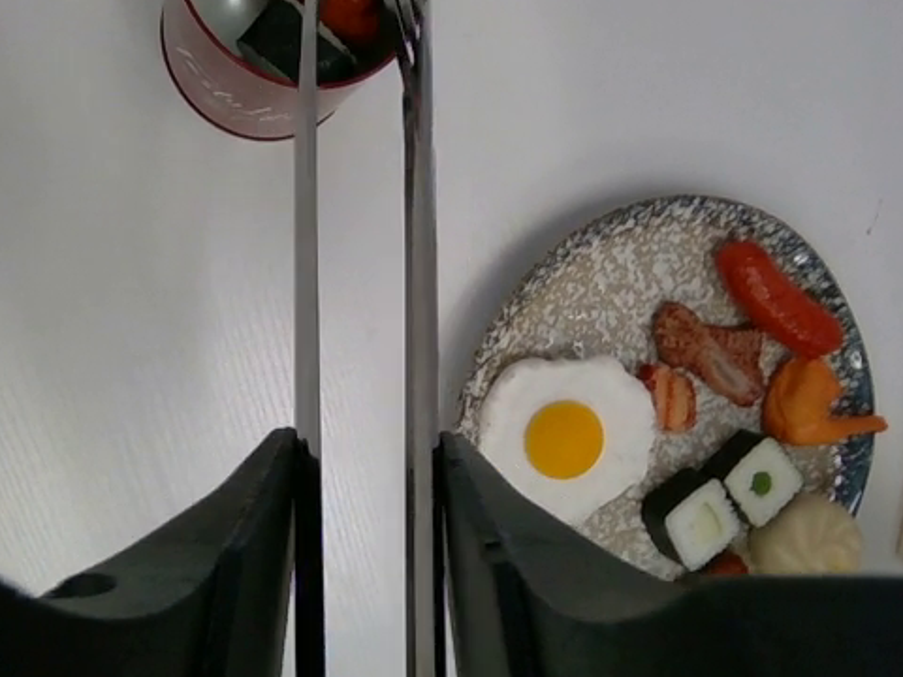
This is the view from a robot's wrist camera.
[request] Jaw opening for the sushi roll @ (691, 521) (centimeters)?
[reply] 4.6 cm.
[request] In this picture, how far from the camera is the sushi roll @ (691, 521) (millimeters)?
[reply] 382 mm.
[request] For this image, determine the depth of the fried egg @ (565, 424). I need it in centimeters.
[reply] 35.7 cm.
